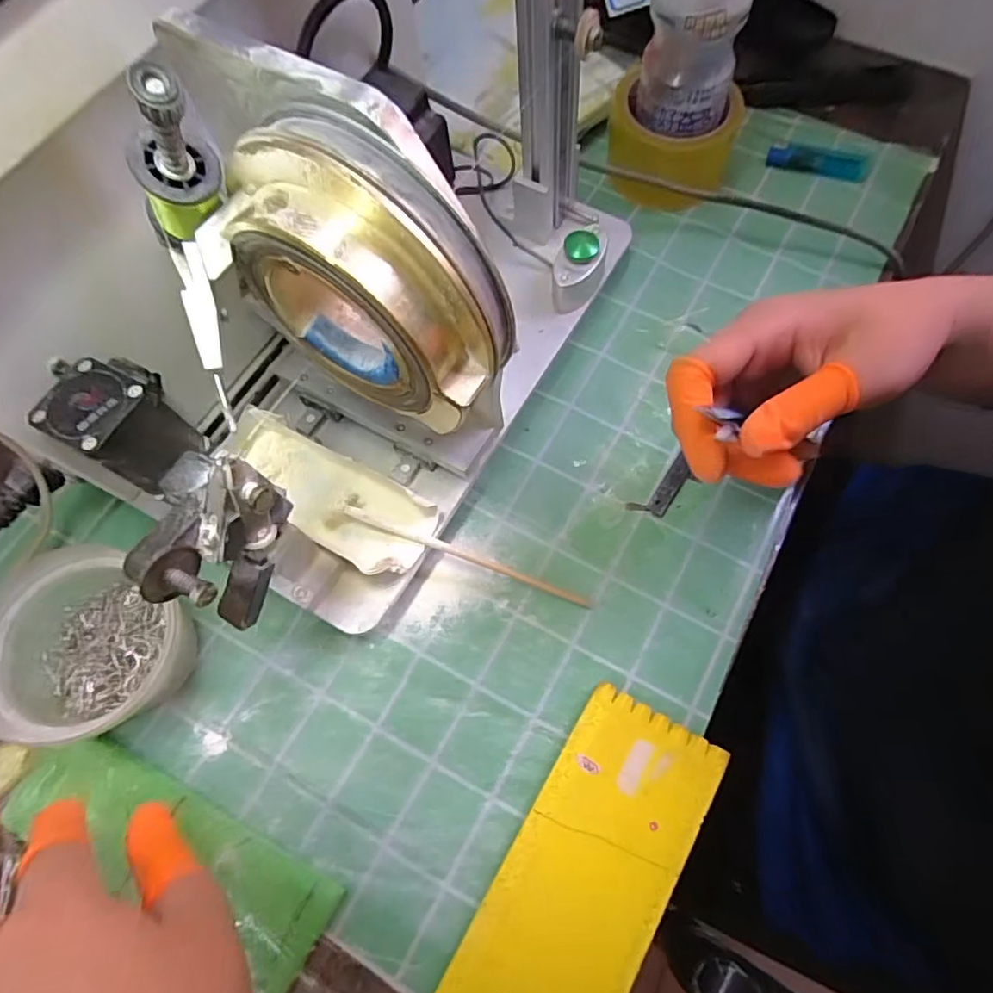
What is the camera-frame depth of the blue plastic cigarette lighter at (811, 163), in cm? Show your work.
Edges: (766, 155), (870, 169)
Actual span parallel to the image plane: about 8.6 cm
Apparent span = sqrt((870 - 766)^2 + (169 - 155)^2) = 105 px
Focal length: about 550 px
Distance = focal length * actual span / apparent span = 550 * 8.6 / 105 = 45.0 cm
